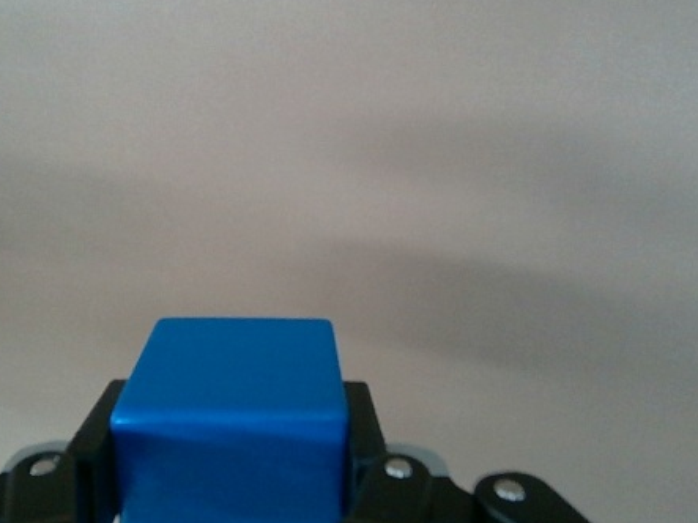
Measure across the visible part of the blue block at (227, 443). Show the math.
Physical span ≈ 4.9 cm
Endpoints: (114, 443), (347, 443)
Apparent span = 347 - 114 = 233 px
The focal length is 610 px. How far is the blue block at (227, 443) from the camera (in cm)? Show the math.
Distance = focal length * physical span / apparent span = 610 * 4.9 / 233 = 12.8 cm
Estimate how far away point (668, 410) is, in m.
0.36
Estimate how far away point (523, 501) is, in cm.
10.2
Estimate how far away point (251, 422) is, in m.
0.13
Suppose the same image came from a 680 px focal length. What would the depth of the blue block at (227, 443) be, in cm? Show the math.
Distance = focal length * physical span / apparent span = 680 * 4.9 / 233 = 14.3 cm
